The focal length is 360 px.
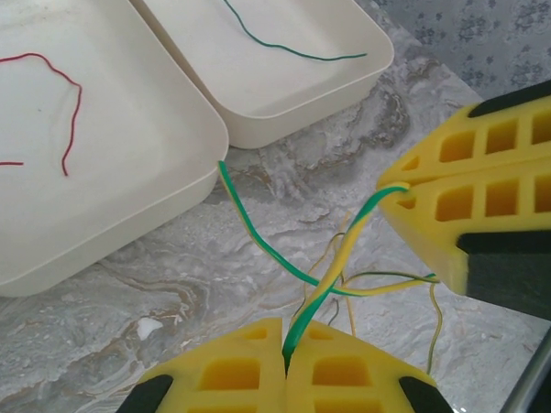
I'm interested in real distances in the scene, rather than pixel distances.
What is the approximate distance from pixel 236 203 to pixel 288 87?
0.192 m

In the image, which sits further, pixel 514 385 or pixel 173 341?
pixel 514 385

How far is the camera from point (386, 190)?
115 mm

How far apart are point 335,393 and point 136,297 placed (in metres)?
0.316

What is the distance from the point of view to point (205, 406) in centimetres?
5.9

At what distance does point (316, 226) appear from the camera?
1.339 feet

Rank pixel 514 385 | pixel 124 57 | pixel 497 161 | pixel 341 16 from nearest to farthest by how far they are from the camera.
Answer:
1. pixel 497 161
2. pixel 514 385
3. pixel 124 57
4. pixel 341 16

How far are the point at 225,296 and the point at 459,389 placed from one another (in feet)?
0.845

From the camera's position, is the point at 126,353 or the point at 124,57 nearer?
the point at 126,353

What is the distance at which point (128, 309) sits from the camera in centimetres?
33.2

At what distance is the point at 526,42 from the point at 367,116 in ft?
0.961

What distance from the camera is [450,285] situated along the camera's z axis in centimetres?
10.6

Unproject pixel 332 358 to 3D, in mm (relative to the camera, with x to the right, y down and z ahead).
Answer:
(11, 30, 71)

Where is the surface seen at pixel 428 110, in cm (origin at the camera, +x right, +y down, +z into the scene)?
(22.7, -14.3, 52.8)

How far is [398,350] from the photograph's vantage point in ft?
1.207

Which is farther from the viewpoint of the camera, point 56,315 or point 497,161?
point 56,315

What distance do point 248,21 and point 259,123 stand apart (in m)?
0.241

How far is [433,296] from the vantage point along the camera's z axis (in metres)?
0.401

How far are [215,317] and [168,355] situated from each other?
0.053 meters

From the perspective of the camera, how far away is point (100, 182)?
37.2 centimetres

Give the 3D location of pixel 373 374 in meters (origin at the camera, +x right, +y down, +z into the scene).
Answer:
(0.018, 0.030, 0.064)

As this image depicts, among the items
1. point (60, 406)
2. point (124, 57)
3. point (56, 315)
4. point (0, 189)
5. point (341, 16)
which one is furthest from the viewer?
point (341, 16)

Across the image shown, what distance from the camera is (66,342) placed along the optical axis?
310mm
